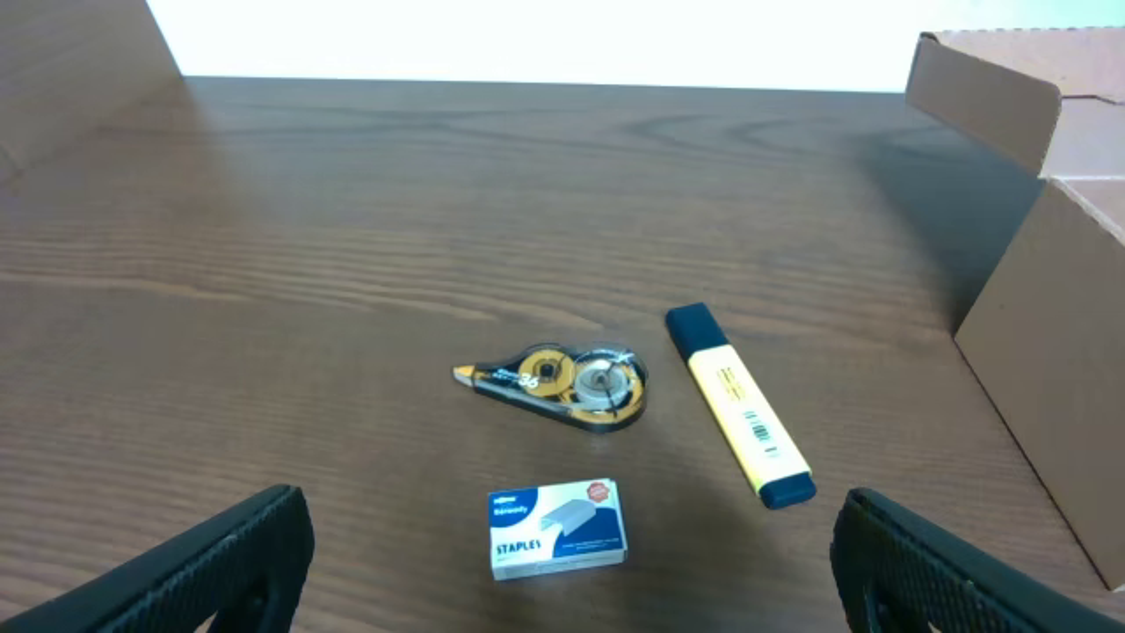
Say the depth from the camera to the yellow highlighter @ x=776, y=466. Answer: Approx. 24.0 cm
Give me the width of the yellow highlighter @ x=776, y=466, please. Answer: Approx. 2.5 cm
